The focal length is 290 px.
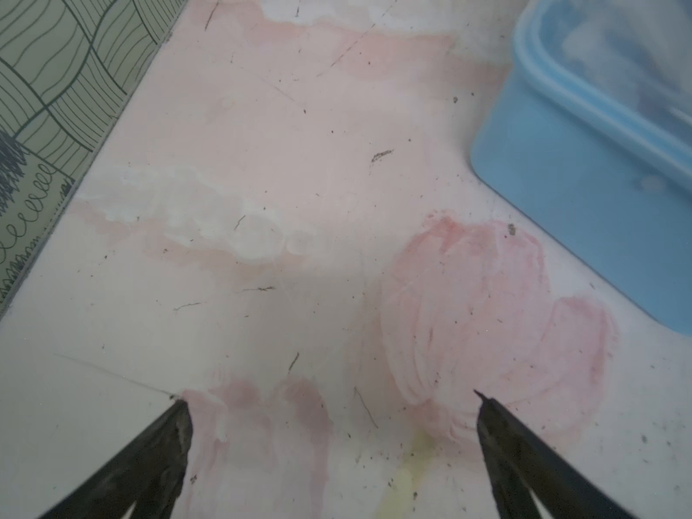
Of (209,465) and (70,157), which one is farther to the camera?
(70,157)

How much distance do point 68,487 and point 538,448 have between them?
0.618 feet

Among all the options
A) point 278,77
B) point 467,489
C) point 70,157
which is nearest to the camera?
point 467,489

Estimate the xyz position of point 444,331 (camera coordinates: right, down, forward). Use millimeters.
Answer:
(48, 33, 145)

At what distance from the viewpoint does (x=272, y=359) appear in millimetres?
143

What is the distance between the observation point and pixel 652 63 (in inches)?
3.47

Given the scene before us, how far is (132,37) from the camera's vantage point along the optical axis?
0.24 meters

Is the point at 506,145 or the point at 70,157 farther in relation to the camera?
the point at 70,157

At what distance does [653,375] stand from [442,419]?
9.9 cm

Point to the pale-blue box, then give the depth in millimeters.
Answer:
(599, 216), 127 millimeters

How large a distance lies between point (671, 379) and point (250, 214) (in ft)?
0.71

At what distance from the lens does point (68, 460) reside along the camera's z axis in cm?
13.1

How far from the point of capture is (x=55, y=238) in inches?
6.35

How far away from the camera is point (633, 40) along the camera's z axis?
0.09 metres

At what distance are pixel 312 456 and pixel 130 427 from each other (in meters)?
0.09

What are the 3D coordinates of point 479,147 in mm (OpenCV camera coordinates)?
(69, -54, 151)

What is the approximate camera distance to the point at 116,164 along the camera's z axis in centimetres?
17.4

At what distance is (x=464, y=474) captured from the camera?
13.0 cm
